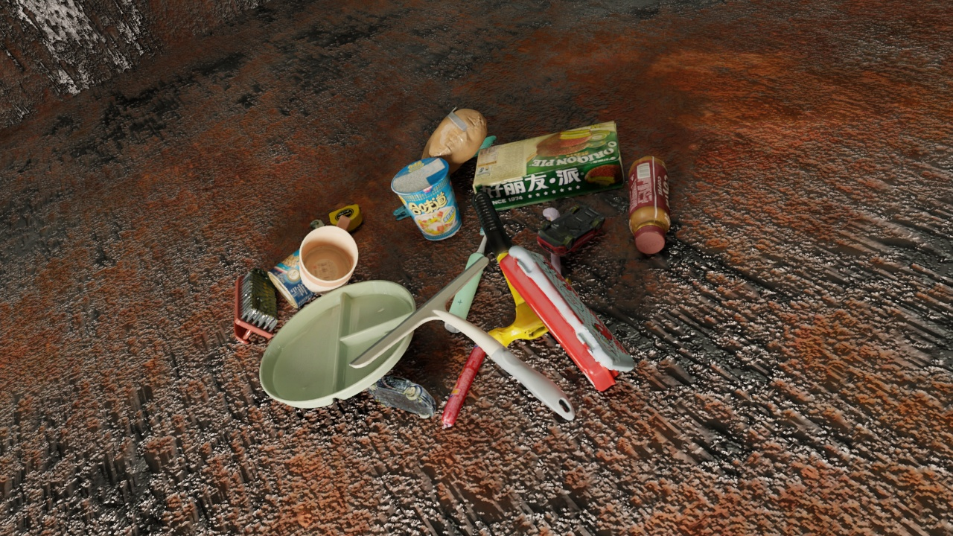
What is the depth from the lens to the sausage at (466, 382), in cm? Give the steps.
Edge pixels: (480, 348), (443, 428)
Physical size parallel to the image plane ≈ 11.1 cm
Size in the image = sqrt((480 - 443)^2 + (428 - 348)^2) = 88 px
Focal length ≈ 680 px
Distance = focal length * physical size / size in the image = 680 * 11.1 / 88 = 85.8 cm
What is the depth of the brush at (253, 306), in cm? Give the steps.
Edge pixels: (249, 272), (248, 342)
Physical size parallel to the image plane ≈ 11.3 cm
Size in the image = sqrt((249 - 248)^2 + (342 - 272)^2) = 70 px
Distance = focal length * physical size / size in the image = 680 * 11.3 / 70 = 109.8 cm
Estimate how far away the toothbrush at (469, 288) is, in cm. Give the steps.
Edge pixels: (485, 234), (451, 332)
Physical size parallel to the image plane ≈ 15.4 cm
Size in the image = sqrt((485 - 451)^2 + (332 - 234)^2) = 104 px
Distance = focal length * physical size / size in the image = 680 * 15.4 / 104 = 100.7 cm
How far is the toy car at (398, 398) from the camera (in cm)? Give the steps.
Edge pixels: (369, 386), (435, 409)
Physical size parallel to the image plane ≈ 8.8 cm
Size in the image = sqrt((435 - 369)^2 + (409 - 386)^2) = 70 px
Distance = focal length * physical size / size in the image = 680 * 8.8 / 70 = 85.5 cm
